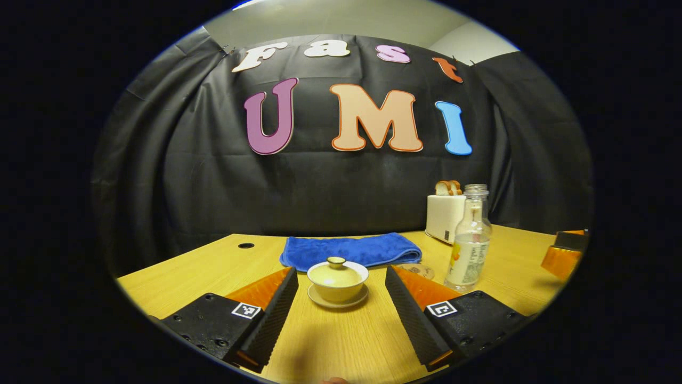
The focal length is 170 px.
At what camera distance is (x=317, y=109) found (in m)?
0.552

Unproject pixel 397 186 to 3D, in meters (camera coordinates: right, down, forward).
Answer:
(0.202, -0.040, 0.570)

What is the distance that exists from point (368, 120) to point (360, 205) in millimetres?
346

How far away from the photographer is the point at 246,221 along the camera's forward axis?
1.868ft

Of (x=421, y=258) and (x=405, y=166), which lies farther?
(x=405, y=166)

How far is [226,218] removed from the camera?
1.846 ft

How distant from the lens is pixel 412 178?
57.0cm

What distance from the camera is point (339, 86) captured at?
1.794 ft

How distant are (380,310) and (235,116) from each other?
0.832m

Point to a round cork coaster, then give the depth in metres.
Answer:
(421, 270), 0.273 metres

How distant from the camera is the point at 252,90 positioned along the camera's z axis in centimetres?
54.3

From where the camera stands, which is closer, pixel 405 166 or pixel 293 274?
pixel 293 274

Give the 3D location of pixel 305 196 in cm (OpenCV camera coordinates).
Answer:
(-11.6, 0.0, 56.9)

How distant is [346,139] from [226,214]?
554 millimetres

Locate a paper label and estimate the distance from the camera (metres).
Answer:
[469,240], 0.175 metres

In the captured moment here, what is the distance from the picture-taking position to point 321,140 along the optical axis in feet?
1.829

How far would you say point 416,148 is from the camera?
0.564 meters

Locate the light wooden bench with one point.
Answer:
(341,341)

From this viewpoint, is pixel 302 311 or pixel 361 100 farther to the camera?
pixel 361 100

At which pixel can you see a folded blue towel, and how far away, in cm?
[351, 249], 36.0 cm

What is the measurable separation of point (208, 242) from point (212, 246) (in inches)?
8.02
